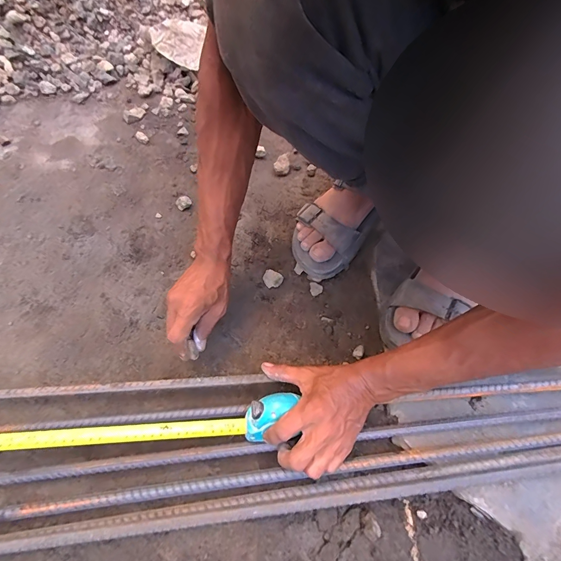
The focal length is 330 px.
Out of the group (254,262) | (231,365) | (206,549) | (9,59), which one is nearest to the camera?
(206,549)

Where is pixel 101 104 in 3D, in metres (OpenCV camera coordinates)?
(-0.395, -0.389, 0.721)

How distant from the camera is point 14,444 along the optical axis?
372 mm

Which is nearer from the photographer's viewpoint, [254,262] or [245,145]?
[245,145]

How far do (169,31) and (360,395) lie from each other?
2.737 ft

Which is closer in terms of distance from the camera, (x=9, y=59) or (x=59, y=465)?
(x=59, y=465)

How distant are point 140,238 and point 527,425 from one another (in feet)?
2.049

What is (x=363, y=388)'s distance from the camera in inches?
14.88

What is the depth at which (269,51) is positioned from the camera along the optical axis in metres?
0.215

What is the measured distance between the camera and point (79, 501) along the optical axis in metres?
0.354

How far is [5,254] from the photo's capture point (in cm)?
53.0

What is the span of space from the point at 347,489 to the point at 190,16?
965mm

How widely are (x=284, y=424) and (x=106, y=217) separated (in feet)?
1.548

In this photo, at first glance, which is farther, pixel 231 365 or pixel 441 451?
pixel 231 365

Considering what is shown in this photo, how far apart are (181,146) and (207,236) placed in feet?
1.172

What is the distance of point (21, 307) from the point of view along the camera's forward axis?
492 millimetres

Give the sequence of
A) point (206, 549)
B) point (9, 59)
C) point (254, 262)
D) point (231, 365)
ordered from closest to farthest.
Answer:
point (206, 549), point (231, 365), point (254, 262), point (9, 59)

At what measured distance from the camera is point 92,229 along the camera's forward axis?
569 mm

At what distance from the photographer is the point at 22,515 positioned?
0.348 meters

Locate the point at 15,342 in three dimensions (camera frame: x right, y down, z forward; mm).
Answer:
(-380, 89, 465)

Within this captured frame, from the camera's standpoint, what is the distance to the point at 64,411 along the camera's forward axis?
1.376 feet

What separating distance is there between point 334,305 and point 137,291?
30.5cm

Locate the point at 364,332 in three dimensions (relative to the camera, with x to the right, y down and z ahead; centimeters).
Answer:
(12.1, 7.5, 47.9)
